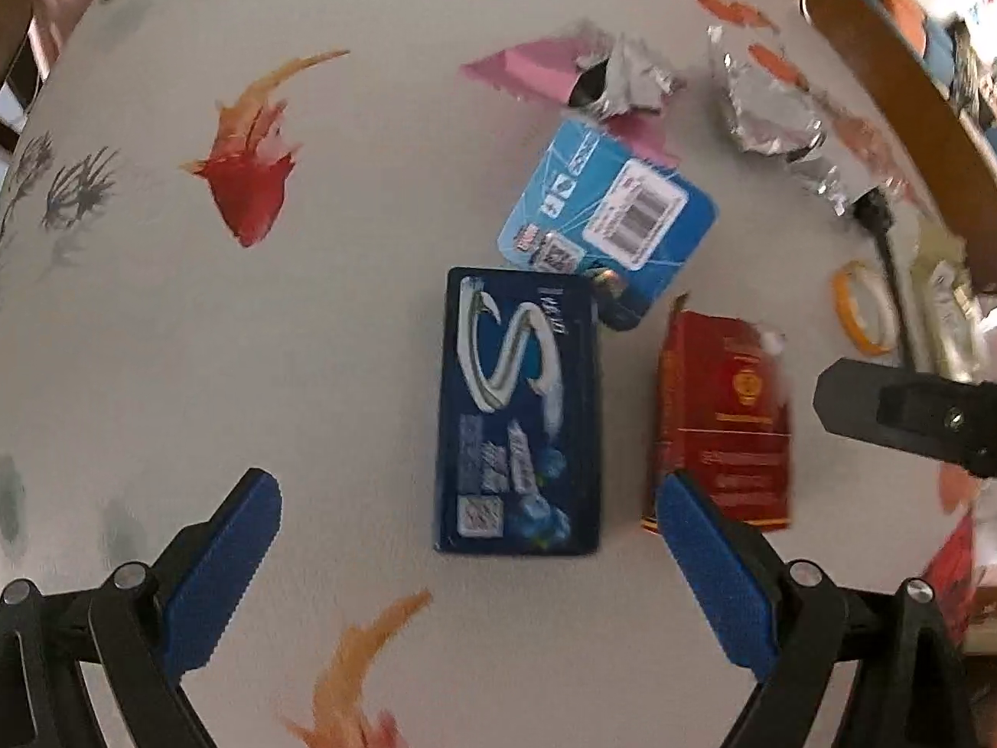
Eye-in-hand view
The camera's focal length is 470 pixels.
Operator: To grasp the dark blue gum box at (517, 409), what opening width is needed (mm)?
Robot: About 49 mm across.
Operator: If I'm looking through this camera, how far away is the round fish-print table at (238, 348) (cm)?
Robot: 14.7 cm or so.
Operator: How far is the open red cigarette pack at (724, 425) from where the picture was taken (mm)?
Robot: Roughly 137 mm from the viewpoint.
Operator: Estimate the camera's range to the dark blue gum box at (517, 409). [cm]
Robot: 13.6 cm.
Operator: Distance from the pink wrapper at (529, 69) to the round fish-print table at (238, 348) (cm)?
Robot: It comes to 13.7 cm.
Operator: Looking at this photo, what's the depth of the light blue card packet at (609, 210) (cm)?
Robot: It's 15.0 cm away.
